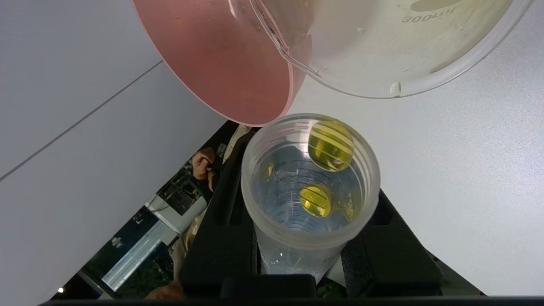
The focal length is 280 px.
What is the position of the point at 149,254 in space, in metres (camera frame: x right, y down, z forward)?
(-1.293, 1.120, 2.939)

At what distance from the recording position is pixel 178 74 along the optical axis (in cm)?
24.9

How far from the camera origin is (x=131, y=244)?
3.059m

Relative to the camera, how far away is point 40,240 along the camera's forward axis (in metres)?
0.409

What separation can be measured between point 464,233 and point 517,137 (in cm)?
14.4

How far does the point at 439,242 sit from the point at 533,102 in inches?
8.52

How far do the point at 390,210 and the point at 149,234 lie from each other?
338.9cm

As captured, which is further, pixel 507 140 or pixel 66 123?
pixel 66 123

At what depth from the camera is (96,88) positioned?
1.050 ft

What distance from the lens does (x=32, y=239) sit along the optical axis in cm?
39.2

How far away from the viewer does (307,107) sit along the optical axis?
309 millimetres

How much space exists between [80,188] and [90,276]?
3.262 meters

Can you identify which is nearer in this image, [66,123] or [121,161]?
[66,123]

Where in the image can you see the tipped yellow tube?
(315, 202)

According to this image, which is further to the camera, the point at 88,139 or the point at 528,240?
the point at 88,139

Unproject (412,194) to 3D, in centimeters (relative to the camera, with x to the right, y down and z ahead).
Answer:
(15.6, 4.7, 29.8)

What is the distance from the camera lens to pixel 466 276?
0.341 metres

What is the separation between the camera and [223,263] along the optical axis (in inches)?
2.64
